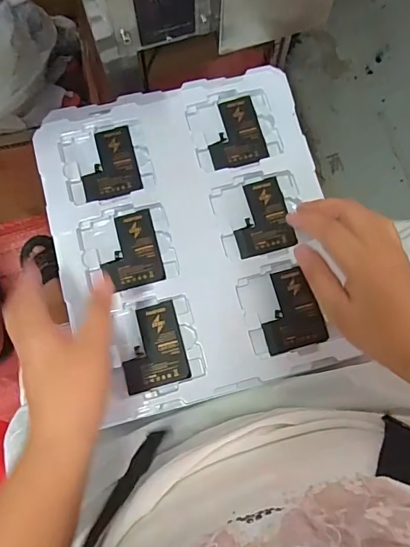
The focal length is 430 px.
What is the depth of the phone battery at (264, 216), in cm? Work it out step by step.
Edge pixels: (248, 183), (269, 253)
True span ~ 7.5 cm
Span in pixels = sqrt((269 - 248)**2 + (253 - 183)**2) = 73 px
Distance = focal length * true span / span in pixels = 430 * 7.5 / 73 = 44.2 cm
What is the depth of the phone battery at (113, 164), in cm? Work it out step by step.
Edge pixels: (99, 131), (115, 198)
True span ~ 7.2 cm
Span in pixels = sqrt((115 - 99)**2 + (198 - 131)**2) = 69 px
Distance = focal length * true span / span in pixels = 430 * 7.2 / 69 = 44.9 cm
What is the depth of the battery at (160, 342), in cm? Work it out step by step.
Edge pixels: (141, 308), (160, 386)
True span ~ 7.8 cm
Span in pixels = sqrt((160 - 141)**2 + (386 - 308)**2) = 80 px
Distance = focal length * true span / span in pixels = 430 * 7.8 / 80 = 41.9 cm
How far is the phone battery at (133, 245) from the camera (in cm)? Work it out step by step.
Edge pixels: (119, 216), (137, 287)
True span ~ 7.5 cm
Span in pixels = sqrt((137 - 119)**2 + (287 - 216)**2) = 73 px
Distance = focal length * true span / span in pixels = 430 * 7.5 / 73 = 44.2 cm
